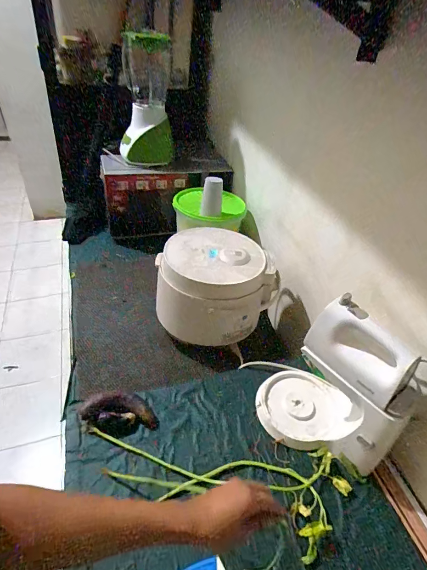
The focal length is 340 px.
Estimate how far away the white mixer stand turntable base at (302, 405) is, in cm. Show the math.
Edges: (255, 411), (363, 411)
Actual span ~ 23.9 cm
Apparent span = 363 - 255 = 108 px
Depth = focal length * actual span / apparent span = 340 * 23.9 / 108 = 75.2 cm
